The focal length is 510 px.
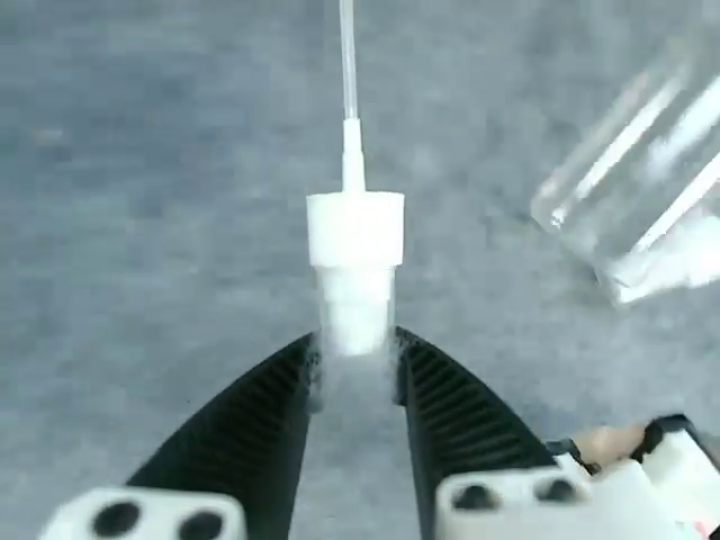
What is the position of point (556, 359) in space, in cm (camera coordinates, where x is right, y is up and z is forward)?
(8.2, -3.7, 21.4)

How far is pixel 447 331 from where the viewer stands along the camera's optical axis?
0.20 metres

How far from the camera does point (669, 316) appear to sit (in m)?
0.21

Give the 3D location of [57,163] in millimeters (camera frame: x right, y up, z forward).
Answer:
(-93, 33, 158)

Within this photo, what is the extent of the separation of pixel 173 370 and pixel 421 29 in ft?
0.50

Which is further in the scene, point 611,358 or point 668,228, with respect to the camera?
point 611,358

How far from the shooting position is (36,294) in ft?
0.59

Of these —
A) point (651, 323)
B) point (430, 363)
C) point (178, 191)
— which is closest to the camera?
point (430, 363)

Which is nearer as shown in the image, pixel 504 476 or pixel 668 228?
pixel 504 476

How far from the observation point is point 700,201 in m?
0.18

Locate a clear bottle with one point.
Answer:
(654, 191)

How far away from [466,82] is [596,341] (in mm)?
122

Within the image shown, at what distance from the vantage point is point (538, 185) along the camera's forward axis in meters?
0.17

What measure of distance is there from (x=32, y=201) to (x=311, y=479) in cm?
16.7

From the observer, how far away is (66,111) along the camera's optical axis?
0.493ft

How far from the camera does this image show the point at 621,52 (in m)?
0.15

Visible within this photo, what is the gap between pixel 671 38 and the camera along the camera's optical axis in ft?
0.50

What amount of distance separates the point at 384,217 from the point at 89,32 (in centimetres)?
9.9
